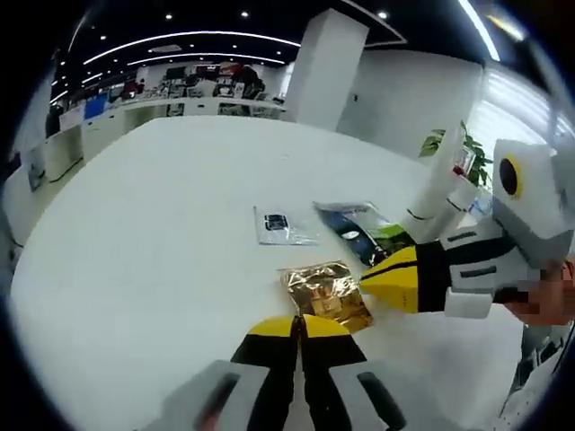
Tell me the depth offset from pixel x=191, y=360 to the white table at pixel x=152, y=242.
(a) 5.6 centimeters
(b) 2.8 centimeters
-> a
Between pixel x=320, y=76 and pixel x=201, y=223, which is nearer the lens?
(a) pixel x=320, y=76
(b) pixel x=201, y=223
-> b
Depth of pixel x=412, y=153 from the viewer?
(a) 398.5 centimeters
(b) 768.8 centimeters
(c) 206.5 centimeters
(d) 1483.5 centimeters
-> c
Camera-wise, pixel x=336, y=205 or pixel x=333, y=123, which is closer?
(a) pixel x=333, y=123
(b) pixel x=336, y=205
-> b
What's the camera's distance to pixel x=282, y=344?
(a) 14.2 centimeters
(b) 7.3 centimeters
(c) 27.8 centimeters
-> b
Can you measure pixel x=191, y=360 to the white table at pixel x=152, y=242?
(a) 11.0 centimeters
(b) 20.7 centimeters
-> a
